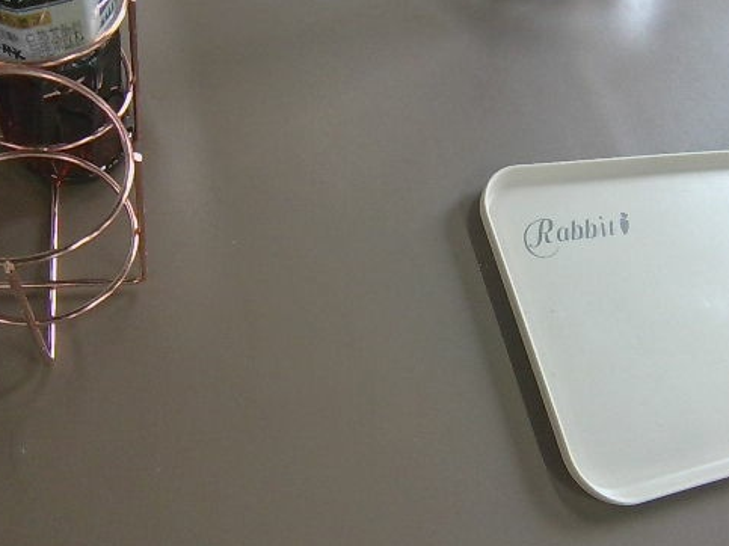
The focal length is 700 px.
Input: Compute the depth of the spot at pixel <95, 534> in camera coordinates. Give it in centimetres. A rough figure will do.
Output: Roughly 32 centimetres.
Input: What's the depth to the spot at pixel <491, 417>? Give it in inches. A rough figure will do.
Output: It's about 16 inches away.
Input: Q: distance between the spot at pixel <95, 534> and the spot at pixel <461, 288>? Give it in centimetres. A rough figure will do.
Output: They're about 24 centimetres apart.
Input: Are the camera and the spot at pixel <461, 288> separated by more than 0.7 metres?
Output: nope
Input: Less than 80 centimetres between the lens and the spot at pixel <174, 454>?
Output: yep
